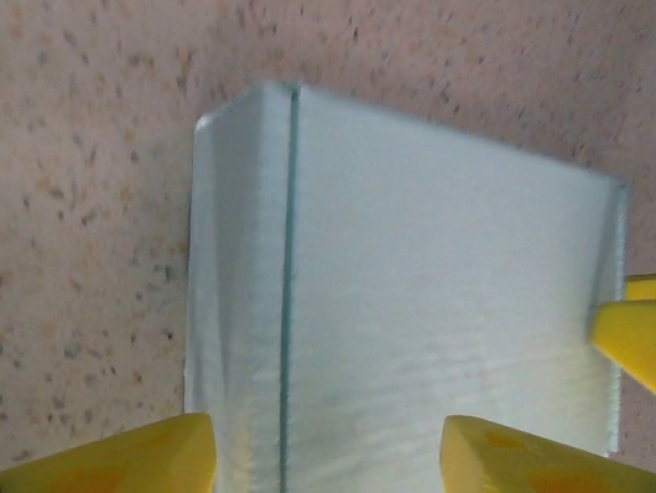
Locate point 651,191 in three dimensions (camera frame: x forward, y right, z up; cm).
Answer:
(30.0, 20.1, 3.4)

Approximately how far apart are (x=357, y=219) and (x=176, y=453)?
0.058 m

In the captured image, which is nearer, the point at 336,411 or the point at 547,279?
the point at 336,411

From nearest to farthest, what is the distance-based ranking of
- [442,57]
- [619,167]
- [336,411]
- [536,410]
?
[336,411] < [536,410] < [442,57] < [619,167]

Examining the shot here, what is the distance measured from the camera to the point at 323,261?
0.100 metres

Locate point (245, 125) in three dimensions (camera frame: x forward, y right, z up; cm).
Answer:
(9.8, -1.7, 2.4)

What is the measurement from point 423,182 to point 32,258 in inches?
3.54

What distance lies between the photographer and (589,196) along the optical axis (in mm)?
165

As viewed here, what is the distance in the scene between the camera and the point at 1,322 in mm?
98

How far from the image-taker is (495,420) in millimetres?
135

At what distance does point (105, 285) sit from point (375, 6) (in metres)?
0.121

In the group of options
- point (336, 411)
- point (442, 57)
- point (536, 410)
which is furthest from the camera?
point (442, 57)

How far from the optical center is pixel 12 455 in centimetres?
9.9

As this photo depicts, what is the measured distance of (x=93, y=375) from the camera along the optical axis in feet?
0.357

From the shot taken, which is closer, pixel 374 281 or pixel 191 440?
pixel 191 440

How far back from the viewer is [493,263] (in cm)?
13.4

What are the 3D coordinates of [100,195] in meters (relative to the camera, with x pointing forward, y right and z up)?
(0.110, -0.052, 0.012)

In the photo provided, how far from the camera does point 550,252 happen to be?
0.494 feet

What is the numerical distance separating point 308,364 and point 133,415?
0.162 feet

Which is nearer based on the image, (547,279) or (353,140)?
(353,140)

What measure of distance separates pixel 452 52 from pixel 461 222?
8.8 centimetres

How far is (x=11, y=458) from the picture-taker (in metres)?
0.099

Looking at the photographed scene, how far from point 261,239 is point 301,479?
0.050m
